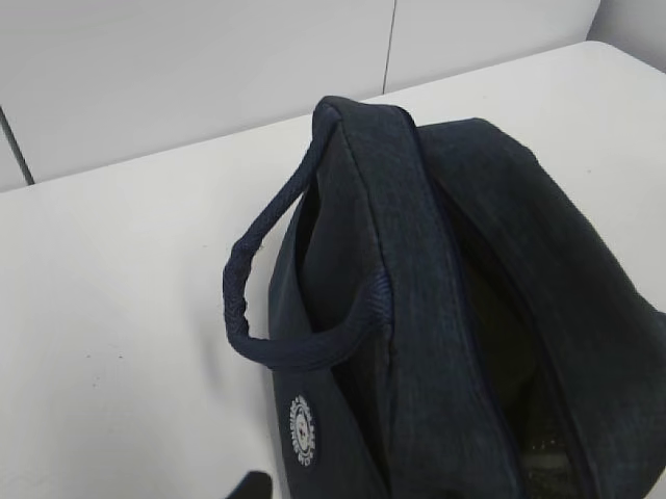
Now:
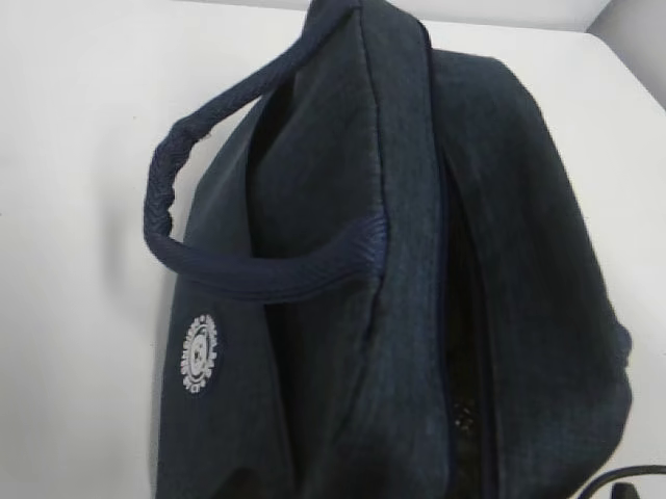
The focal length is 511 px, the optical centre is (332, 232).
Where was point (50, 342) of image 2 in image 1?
[180, 451]
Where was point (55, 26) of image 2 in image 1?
[126, 189]
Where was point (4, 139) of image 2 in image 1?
[109, 292]
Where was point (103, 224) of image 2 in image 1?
[199, 339]
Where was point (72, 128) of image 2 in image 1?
[157, 267]
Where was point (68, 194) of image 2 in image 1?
[166, 323]
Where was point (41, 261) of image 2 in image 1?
[158, 384]
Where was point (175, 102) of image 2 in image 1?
[232, 221]
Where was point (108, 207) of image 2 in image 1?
[200, 324]
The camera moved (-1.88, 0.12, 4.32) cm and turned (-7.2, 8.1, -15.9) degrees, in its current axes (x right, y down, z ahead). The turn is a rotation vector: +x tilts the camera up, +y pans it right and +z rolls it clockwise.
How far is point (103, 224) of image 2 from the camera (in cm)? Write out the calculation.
Match in image 1: (199, 339)
Lens distortion: small
Corrected for the turn = (199, 339) rotated by (7.2, -8.1, 15.9) degrees = (105, 226)
Disparity in x = 105 − 103 = 2 px, too small to triangulate
Estimated depth ≈ 34.0 cm
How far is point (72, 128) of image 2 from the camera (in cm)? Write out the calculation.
Match in image 1: (157, 267)
Lens distortion: small
Corrected for the turn = (157, 267) rotated by (7.2, -8.1, 15.9) degrees = (77, 140)
Disparity in y = 140 − 128 = 12 px
Pixels from centre = 140 − 232 = -92 px
Depth = (focal length × move down − pixels from centre × move ahead) / disparity = (511 × 0.12 − (-92) × 4.32) / 12 = (61.32 − (-397.44)) / 12 = 458.76 / 12 = 38.2 cm
